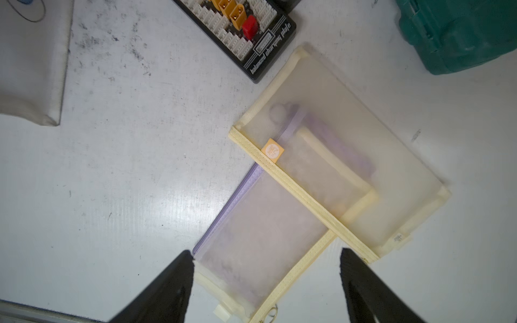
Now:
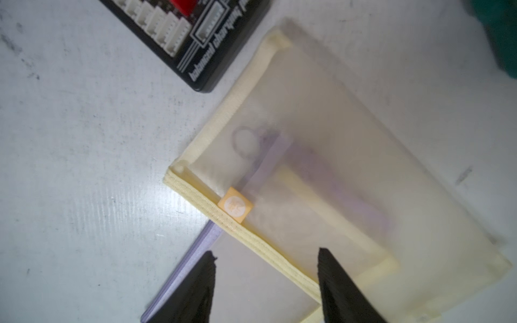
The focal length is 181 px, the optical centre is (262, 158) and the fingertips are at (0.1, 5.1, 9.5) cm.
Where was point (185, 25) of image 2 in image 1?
[250, 44]
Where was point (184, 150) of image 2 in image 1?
[240, 117]
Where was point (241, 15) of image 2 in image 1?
[281, 39]
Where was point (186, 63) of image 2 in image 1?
[249, 64]
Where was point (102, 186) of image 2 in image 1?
[178, 146]
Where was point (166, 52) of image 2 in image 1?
[237, 58]
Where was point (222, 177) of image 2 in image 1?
[263, 135]
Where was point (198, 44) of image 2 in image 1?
[257, 54]
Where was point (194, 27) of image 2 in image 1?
[255, 45]
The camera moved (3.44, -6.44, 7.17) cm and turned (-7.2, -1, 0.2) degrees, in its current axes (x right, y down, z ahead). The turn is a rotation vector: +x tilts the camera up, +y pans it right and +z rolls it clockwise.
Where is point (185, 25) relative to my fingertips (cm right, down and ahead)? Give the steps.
In image 1: (250, 44)
Lens distortion: small
With the camera's turn undone = (250, 44) rotated by (7.2, 1, -0.2) degrees = (252, 9)
Shift in x = 252 - 185 = 67 px
Pixels from centre = 252 - 262 = -10 px
Depth = (focal length * move right - pixels from centre * move ahead) / shift = (181 * 3.44 - (-10) * 7.17) / 67 = (622.64 - (-71.7)) / 67 = 694.34 / 67 = 10.4 cm
Right of the camera: about -4.4 cm
Down from the camera: about -7.1 cm
Offset = (right, down, depth) - fingertips = (-4.4, -7.1, 10.4) - (0.1, 5.1, 9.5) = (-4.5, -12.2, 0.9) cm
Between the fingers? no
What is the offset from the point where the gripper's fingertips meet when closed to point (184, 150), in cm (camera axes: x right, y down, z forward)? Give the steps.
In image 1: (240, 117)
Lens distortion: small
With the camera's turn undone = (240, 117) rotated by (7.2, 1, -0.2) degrees = (242, 92)
Shift in x = 242 - 184 = 58 px
Pixels from centre = 242 - 262 = -20 px
Depth = (focal length * move right - pixels from centre * move ahead) / shift = (181 * 3.44 - (-20) * 7.17) / 58 = (622.64 - (-143.4)) / 58 = 766.04 / 58 = 13.2 cm
Right of the camera = (x - centre x) * depth / focal length = (184 - 262) * 13.2 / 181 = -5.7 cm
Down from the camera = (y - centre y) * depth / focal length = (150 - 158) * 13.2 / 181 = -0.6 cm
Offset = (right, down, depth) - fingertips = (-5.7, -0.6, 13.2) - (0.1, 5.1, 9.5) = (-5.8, -5.7, 3.7) cm
Between the fingers? no
